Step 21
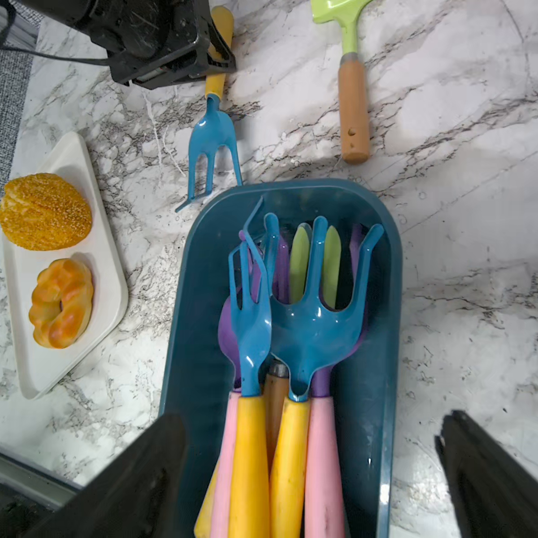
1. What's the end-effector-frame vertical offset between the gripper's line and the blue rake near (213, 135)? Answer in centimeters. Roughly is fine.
up: 6 centimeters
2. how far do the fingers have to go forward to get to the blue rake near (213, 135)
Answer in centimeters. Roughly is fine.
around 26 centimeters
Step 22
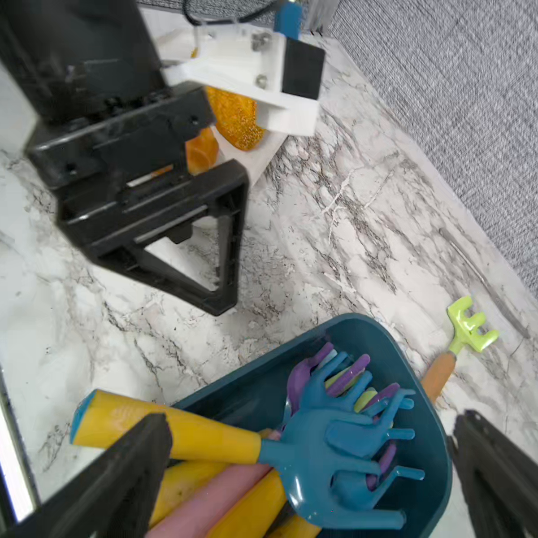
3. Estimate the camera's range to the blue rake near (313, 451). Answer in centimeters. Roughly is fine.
around 22 centimeters
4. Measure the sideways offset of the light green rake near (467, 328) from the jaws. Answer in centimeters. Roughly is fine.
right: 22 centimeters
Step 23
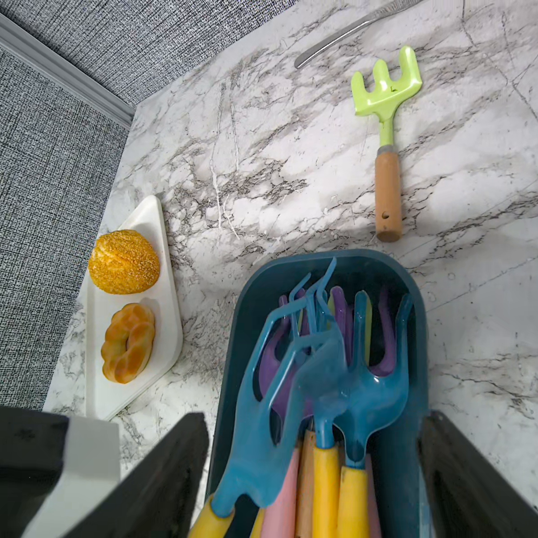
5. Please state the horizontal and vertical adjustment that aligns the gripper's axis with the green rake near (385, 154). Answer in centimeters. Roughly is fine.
right: 7 centimeters, then up: 4 centimeters
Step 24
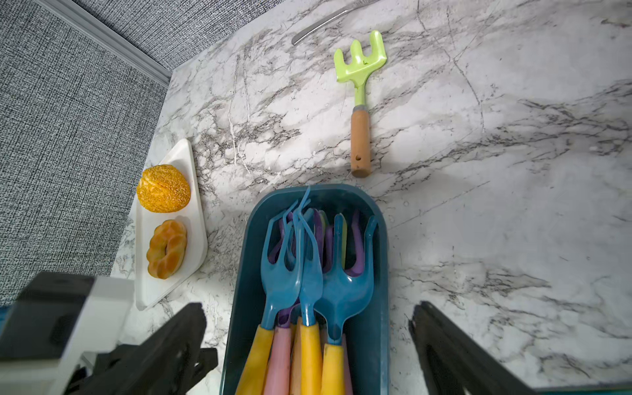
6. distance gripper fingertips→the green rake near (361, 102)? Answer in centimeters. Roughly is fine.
around 27 centimeters
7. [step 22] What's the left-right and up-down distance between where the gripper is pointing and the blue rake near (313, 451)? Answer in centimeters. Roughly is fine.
left: 0 centimeters, then down: 13 centimeters
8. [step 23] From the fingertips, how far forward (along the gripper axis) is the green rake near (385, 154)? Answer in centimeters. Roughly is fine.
around 24 centimeters
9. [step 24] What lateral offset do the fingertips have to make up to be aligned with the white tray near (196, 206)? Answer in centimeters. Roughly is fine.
left: 23 centimeters
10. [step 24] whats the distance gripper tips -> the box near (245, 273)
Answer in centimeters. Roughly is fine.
around 18 centimeters
